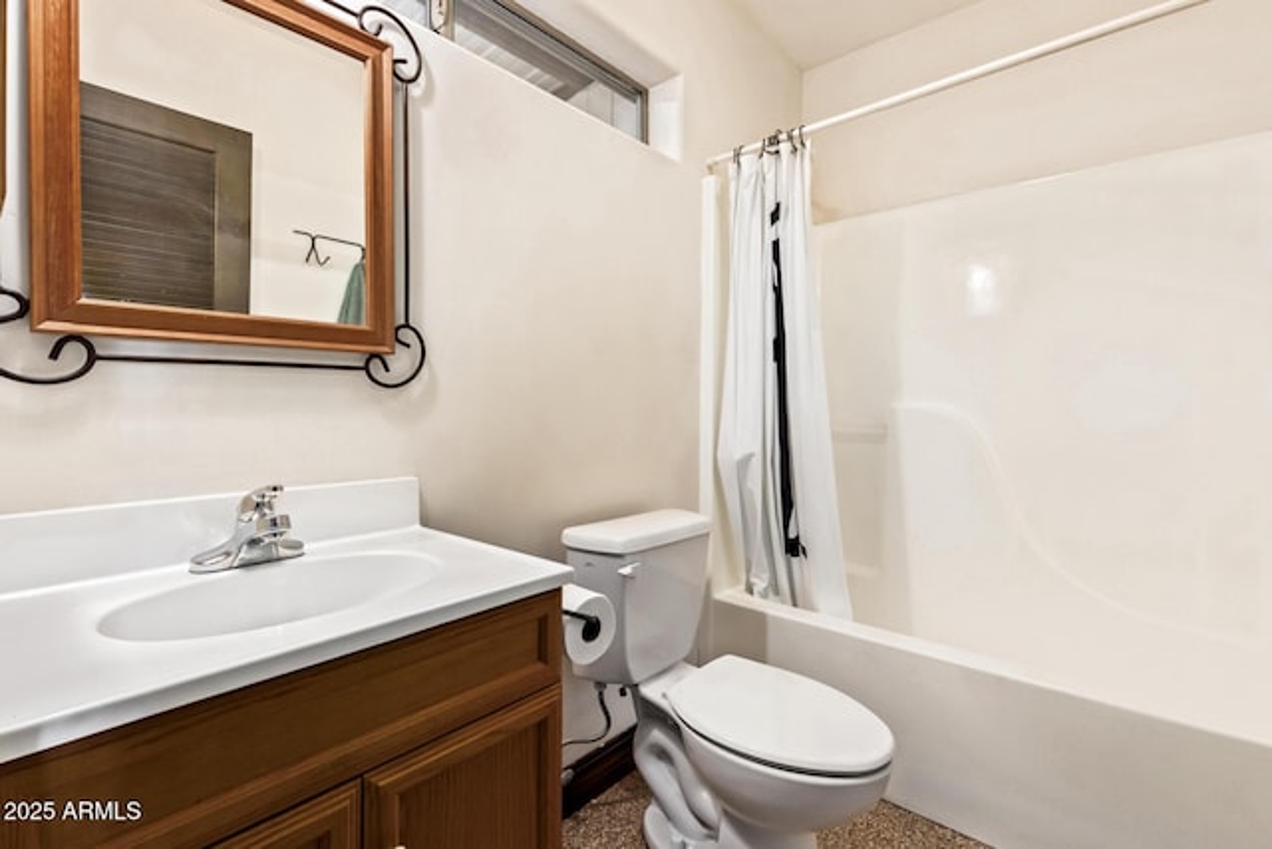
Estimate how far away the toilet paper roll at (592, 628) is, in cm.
113.1
